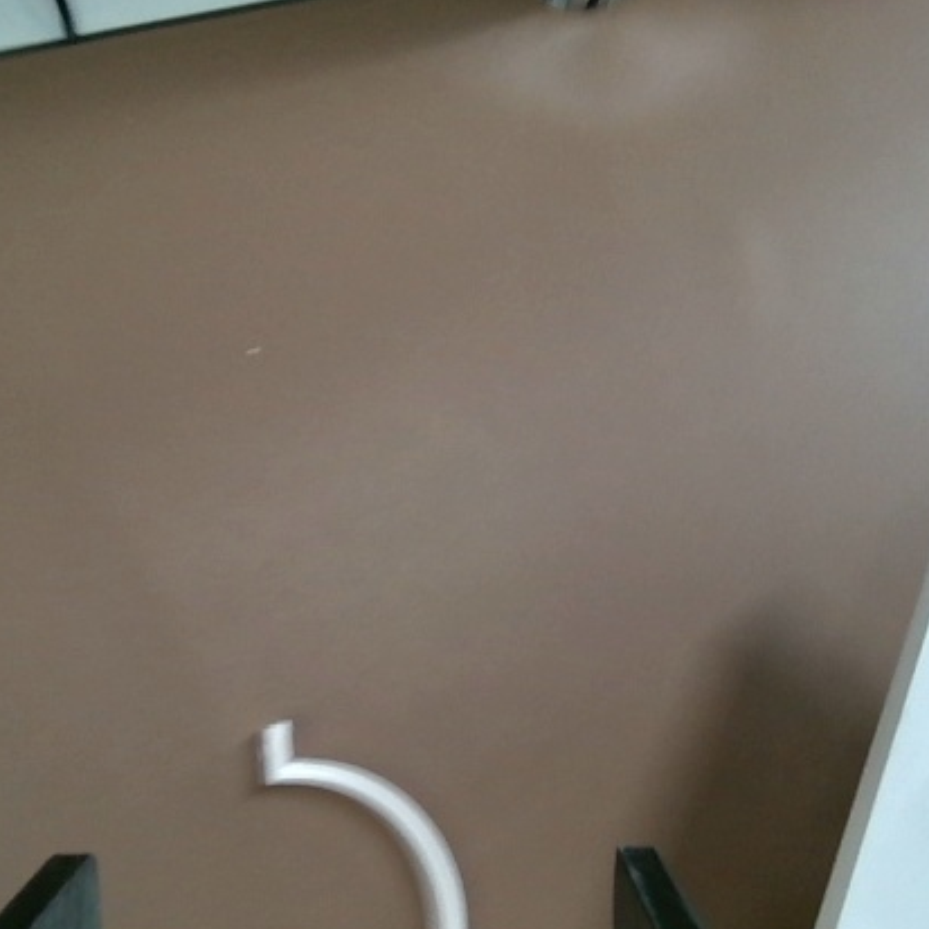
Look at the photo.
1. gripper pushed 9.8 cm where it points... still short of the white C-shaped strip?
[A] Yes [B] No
A
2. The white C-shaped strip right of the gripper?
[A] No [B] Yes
A
